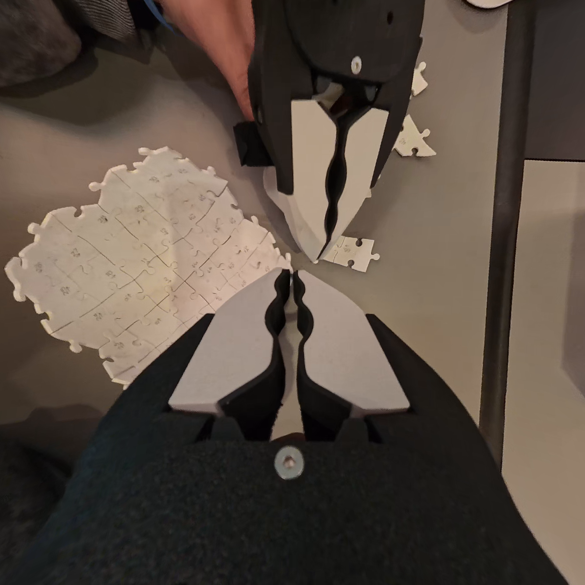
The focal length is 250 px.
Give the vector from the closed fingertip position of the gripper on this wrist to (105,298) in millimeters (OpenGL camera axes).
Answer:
(-117, -14, -11)

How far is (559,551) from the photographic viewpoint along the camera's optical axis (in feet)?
0.771

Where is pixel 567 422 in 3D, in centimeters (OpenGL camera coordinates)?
(25.6, -12.1, -22.8)

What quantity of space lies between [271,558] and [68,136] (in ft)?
0.975

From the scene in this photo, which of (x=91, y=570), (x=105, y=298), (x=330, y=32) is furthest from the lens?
(x=105, y=298)

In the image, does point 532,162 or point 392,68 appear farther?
point 532,162

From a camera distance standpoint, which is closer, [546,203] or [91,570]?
[91,570]

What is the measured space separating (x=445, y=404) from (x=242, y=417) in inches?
2.13

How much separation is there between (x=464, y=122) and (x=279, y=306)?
0.240 metres

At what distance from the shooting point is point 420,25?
11.6 cm

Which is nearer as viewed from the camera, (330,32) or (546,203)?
(330,32)

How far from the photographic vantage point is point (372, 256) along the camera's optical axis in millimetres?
209

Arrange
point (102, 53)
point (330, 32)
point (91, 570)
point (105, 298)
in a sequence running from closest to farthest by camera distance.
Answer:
point (91, 570) < point (330, 32) < point (105, 298) < point (102, 53)

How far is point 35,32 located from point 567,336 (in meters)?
0.468

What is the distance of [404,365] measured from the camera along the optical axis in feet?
0.245

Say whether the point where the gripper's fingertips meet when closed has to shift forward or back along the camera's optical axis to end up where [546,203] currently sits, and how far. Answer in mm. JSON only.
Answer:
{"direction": "forward", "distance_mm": 73}

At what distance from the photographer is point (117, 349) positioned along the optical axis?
14.8cm

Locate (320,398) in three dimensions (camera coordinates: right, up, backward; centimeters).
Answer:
(0.8, -2.9, -6.8)

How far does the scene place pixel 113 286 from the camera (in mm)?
159

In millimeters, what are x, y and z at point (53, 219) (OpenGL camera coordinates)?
(-125, 38, -129)

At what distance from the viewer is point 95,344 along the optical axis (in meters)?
0.142

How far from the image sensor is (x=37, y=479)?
19.2cm

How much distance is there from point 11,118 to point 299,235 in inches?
10.23

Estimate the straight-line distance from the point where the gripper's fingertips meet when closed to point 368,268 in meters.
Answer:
0.100

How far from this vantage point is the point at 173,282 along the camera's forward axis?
0.192m

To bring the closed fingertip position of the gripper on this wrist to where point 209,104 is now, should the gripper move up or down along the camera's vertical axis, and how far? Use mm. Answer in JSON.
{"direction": "up", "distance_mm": 146}

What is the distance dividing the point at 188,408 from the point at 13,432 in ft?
0.918
